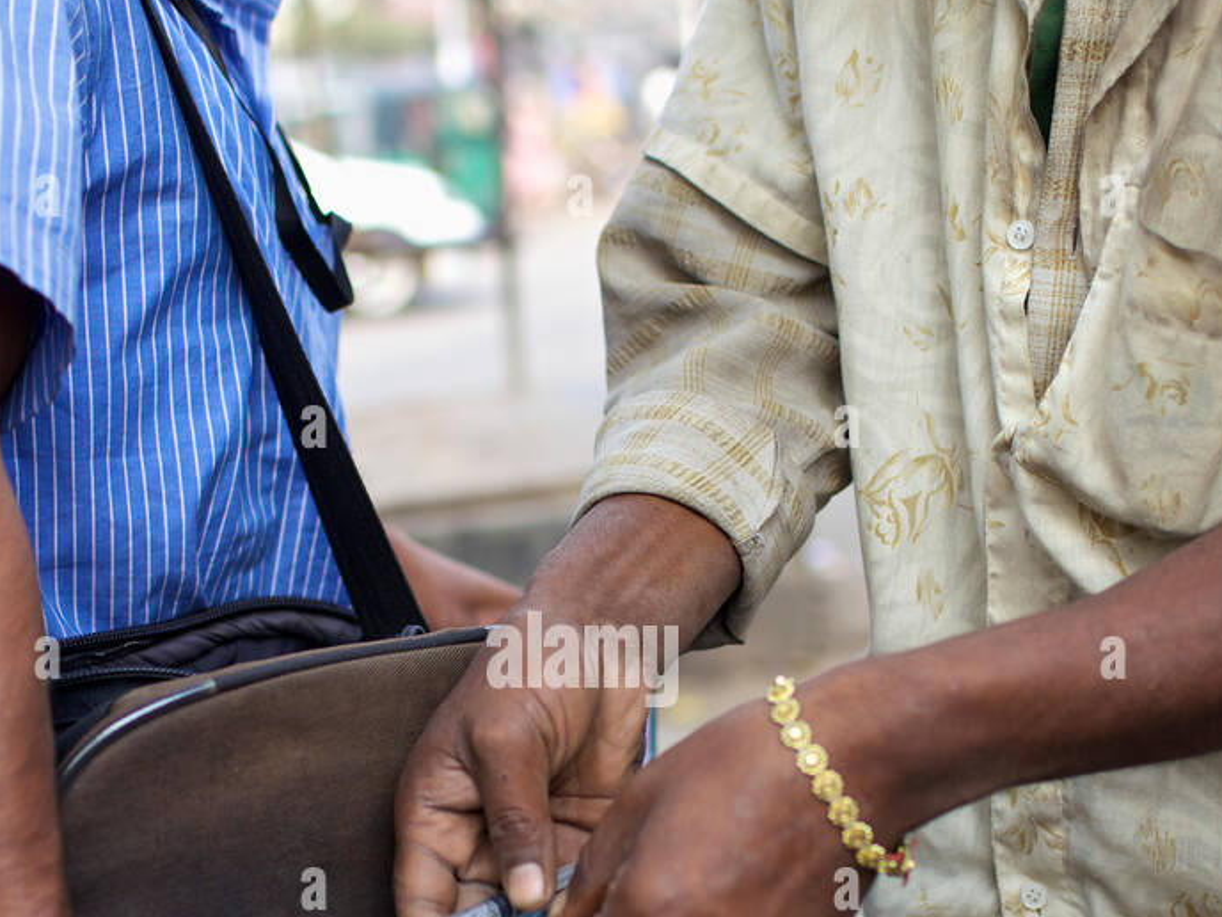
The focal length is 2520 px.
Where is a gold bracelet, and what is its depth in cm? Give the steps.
Pixel: (830, 786)
Endpoints: (768, 686), (890, 877)
Apparent size = √((890 − 768)² + (877 − 686)²) = 227 px
Actual size ≈ 7.2 cm
Distance from the camera = focal length × actual size / apparent size = 2520 × 7.2 / 227 = 79.9 cm
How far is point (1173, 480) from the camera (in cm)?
89.1
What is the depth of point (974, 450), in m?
0.94
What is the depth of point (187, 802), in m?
0.81
